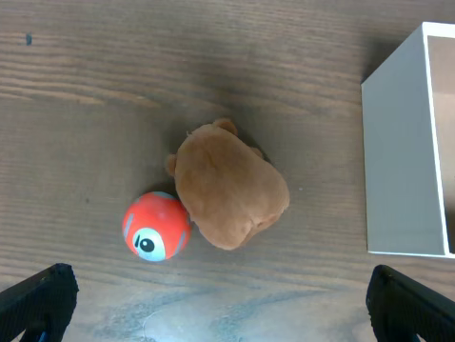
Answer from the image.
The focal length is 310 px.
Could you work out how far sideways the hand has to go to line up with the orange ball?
left by 4.9 cm
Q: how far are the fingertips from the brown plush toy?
13.4 cm
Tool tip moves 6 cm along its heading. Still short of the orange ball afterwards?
yes
